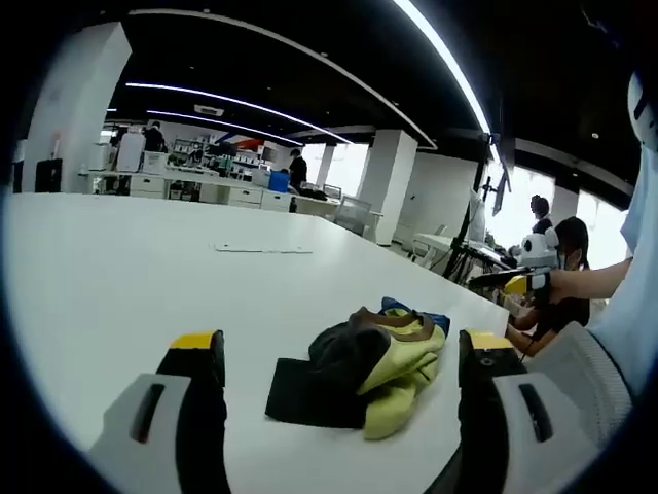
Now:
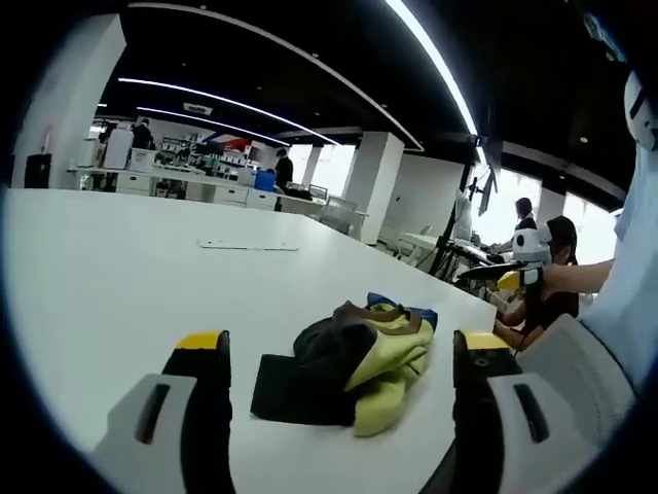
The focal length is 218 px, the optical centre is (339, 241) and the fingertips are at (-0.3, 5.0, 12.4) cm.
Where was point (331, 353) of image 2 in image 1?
[345, 357]
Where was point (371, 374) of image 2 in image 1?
[383, 379]
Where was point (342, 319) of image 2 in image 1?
[357, 325]
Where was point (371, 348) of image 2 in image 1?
[384, 354]
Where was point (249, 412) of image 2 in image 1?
[263, 414]
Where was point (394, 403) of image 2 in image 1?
[403, 408]
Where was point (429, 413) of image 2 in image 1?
[437, 416]
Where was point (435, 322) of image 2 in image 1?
[447, 328]
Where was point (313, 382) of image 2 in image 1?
[327, 386]
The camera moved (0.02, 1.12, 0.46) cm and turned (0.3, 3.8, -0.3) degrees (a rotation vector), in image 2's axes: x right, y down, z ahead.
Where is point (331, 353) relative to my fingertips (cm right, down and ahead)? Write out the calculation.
Same point in image 1: (345, 357)
Lens distortion: small
With the camera's turn undone = (345, 357) rotated by (-0.3, -3.8, 0.3) degrees = (330, 359)
Shift in y = 359 - 353 = 6 px, too small to triangulate
Depth by eye ~ 18.3 cm
Right of the camera ~ -0.7 cm
Down from the camera ~ 10.4 cm
From the fingertips = (right, down, depth) - fingertips = (-0.7, 10.4, 18.3) - (-0.3, 5.0, 12.4) = (-0.4, 5.4, 5.9) cm
Between the fingers? no
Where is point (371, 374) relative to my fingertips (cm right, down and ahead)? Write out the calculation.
Same point in image 1: (383, 379)
Lens distortion: too large to triangulate
Depth by eye ~ 17.1 cm
Right of the camera ~ 3.0 cm
Down from the camera ~ 12.2 cm
From the fingertips = (right, down, depth) - fingertips = (3.0, 12.2, 17.1) - (-0.3, 5.0, 12.4) = (3.3, 7.2, 4.7) cm
Between the fingers? no
